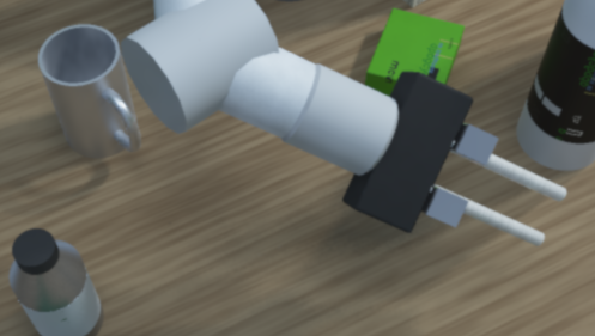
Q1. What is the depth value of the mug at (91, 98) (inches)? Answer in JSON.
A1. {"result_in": 27.3}

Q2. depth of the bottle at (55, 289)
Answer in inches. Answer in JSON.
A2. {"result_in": 23.1}

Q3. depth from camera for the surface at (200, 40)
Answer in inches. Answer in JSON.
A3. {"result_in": 20.4}

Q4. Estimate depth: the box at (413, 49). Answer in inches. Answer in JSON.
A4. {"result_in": 31.5}

